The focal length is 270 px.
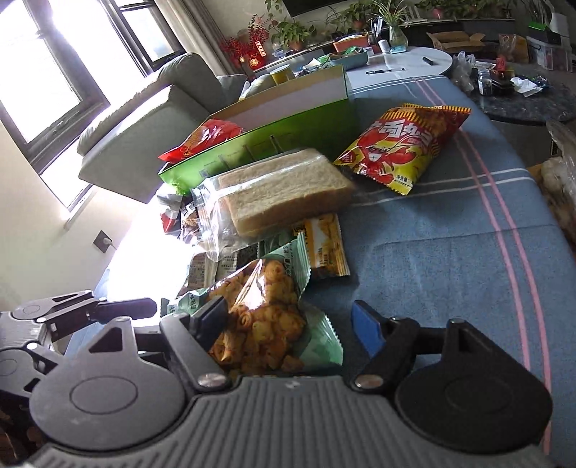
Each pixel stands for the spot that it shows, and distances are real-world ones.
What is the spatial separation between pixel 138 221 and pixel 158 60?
76.80 inches

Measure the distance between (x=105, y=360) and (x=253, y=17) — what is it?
2.718 metres

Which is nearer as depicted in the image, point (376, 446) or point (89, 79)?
point (376, 446)

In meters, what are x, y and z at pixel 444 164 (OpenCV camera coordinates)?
(0.141, -0.068, 0.210)

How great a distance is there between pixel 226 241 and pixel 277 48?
2.487 meters

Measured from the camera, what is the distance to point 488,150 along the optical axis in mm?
196

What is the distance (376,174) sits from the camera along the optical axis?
8.26 inches

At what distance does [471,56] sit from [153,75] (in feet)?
3.634

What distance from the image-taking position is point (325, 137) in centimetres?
26.7

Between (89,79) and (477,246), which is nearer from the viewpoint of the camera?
(477,246)

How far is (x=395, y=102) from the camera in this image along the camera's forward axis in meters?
0.337

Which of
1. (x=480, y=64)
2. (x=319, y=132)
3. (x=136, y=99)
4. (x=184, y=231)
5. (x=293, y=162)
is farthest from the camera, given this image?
(x=480, y=64)

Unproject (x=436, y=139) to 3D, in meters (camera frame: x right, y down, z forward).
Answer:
(0.132, -0.090, 0.204)

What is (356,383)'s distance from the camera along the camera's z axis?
0.179ft

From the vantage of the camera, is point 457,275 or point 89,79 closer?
point 457,275

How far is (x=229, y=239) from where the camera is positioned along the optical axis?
0.210m

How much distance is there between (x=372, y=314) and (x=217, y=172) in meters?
0.279

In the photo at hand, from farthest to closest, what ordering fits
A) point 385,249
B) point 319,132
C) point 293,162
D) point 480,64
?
point 480,64, point 319,132, point 293,162, point 385,249

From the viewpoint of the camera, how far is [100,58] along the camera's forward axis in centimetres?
111.2

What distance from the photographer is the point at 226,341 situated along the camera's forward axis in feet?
0.392

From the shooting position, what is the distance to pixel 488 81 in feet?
1.748

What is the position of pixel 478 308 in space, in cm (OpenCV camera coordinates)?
(10.8, 4.0, 12.3)

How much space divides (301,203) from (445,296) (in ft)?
0.417
